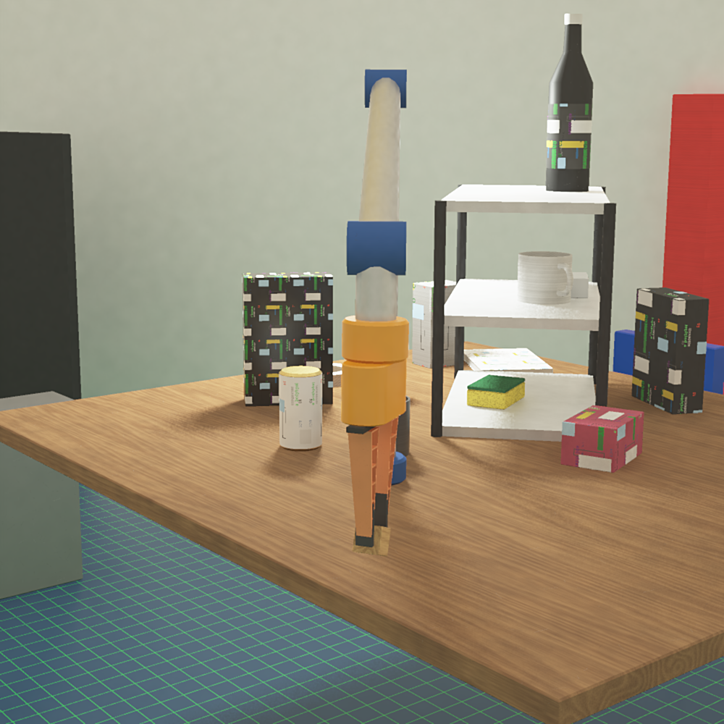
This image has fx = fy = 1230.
Operator: Guess how far the box at (670,350) is from the lens. Use centimeters. Answer in JSON.
Robot: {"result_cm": 213}
Operator: camera to the mug at (544,277) distance pls
Use centimeters. Answer in JSON.
Robot: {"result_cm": 205}
Operator: Tell me whether the sponge at (495,392) is closer to the camera than the book at (505,360). Answer in JSON.
Robot: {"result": true}
Operator: Please tell me the depth of the spot at (495,154) as seen from the camera. Use centimeters. Answer in JSON.
Robot: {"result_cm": 519}
Operator: does the spot at (512,350) sit closer to the lens than the spot at (679,400) does
Answer in JSON.
Robot: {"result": false}
Operator: how about the spot at (315,451), is it farther than 100 centimetres from the camera
Answer in JSON.
Robot: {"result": true}
Operator: The spot at (474,351) nearer to the lens than the spot at (546,205)? Answer in JSON.
Robot: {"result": false}
